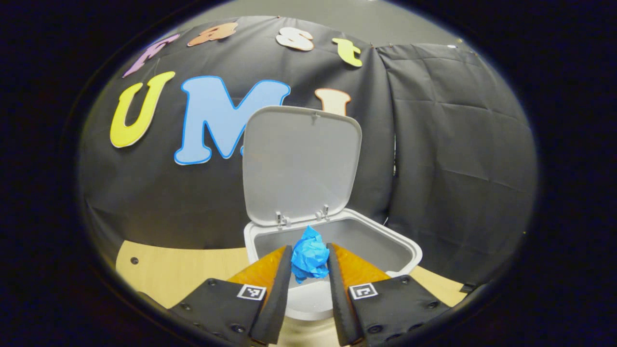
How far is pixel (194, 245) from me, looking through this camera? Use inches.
16.4in

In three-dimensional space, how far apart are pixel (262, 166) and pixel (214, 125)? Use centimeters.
32.0cm

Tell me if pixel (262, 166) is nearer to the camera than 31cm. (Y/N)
Y

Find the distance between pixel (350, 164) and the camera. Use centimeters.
28.5cm

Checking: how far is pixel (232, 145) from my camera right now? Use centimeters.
42.7cm

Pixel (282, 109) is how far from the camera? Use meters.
0.194m

